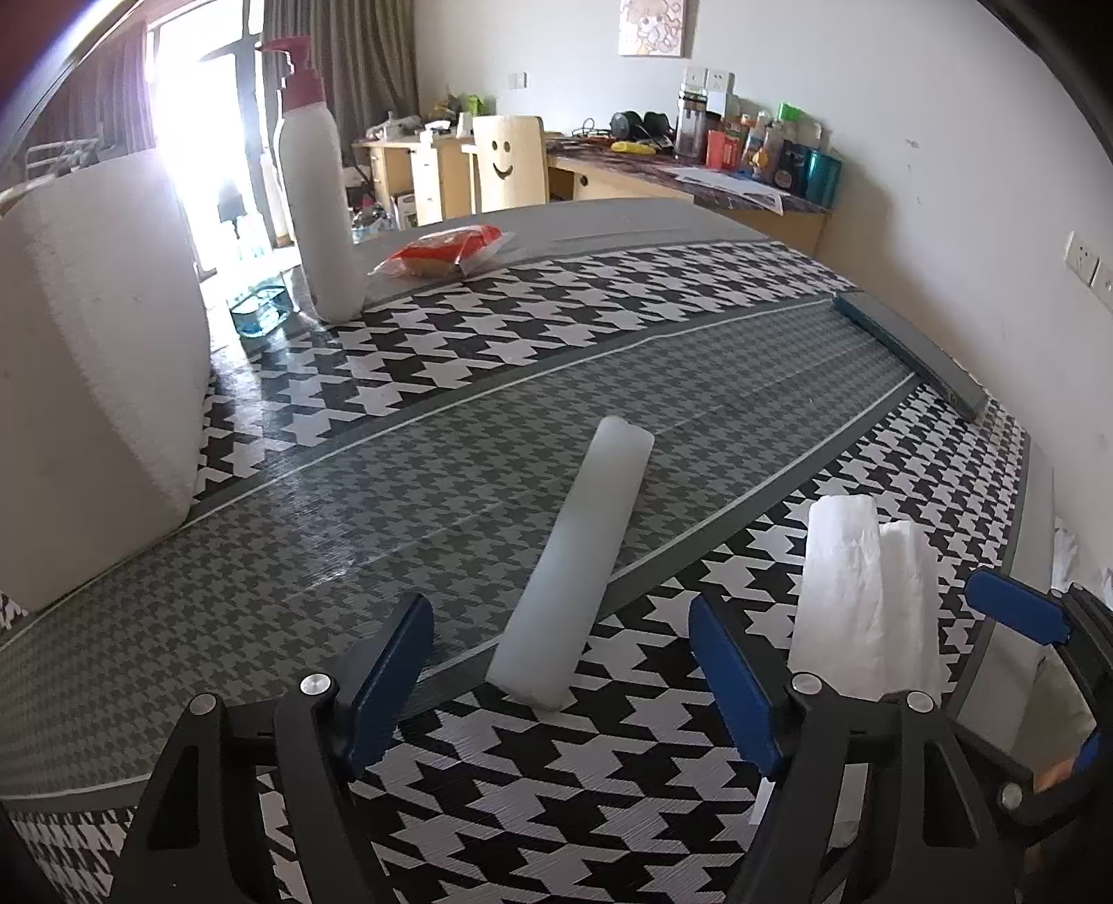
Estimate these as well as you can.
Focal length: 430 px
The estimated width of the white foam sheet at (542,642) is 2.2 centimeters.
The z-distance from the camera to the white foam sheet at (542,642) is 11.1 centimeters.
